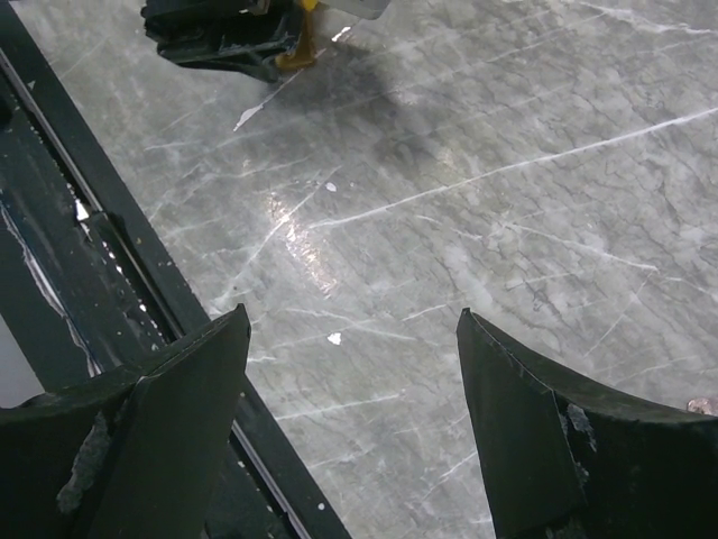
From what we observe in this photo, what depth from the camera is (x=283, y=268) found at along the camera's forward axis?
1.053 ft

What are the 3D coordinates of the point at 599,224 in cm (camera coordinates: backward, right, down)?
(-27.5, 14.5, -2.7)

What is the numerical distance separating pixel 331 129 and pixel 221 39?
0.10 metres

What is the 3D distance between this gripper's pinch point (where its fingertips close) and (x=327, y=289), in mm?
165

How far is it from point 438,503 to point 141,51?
0.41 m

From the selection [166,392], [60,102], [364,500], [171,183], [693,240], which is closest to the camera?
[166,392]

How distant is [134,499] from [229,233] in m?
0.27

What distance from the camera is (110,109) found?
35.9cm

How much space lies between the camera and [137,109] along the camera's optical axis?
0.35m

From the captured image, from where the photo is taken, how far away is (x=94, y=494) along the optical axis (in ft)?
0.22

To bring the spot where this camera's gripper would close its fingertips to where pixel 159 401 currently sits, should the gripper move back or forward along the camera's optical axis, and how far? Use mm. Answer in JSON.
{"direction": "back", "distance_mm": 63}

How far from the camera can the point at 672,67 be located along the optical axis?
0.878 ft

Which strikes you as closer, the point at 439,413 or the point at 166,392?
the point at 166,392

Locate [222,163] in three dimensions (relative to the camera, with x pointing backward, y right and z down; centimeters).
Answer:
(-33.5, -11.0, -7.9)

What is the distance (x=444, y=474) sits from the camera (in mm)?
291

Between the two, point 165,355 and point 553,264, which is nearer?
point 165,355

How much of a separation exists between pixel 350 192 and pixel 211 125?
0.12 meters

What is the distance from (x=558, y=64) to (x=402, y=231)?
0.483 feet

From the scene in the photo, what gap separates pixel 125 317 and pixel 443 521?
28.1 cm

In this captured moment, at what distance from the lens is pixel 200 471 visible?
10.7 cm

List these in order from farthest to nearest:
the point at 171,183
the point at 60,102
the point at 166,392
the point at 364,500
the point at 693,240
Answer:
1. the point at 60,102
2. the point at 171,183
3. the point at 364,500
4. the point at 693,240
5. the point at 166,392

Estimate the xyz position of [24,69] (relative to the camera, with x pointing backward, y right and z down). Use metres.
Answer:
(-0.384, -0.302, -0.174)

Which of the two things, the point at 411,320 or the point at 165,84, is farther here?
the point at 165,84

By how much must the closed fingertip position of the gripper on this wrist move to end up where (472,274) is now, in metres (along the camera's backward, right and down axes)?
(-0.142, 0.075, -0.014)

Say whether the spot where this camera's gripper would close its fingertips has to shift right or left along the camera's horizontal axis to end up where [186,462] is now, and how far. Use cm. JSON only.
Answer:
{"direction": "left", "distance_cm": 3.5}

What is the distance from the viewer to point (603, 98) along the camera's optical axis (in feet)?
0.91

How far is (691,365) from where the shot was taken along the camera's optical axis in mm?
261
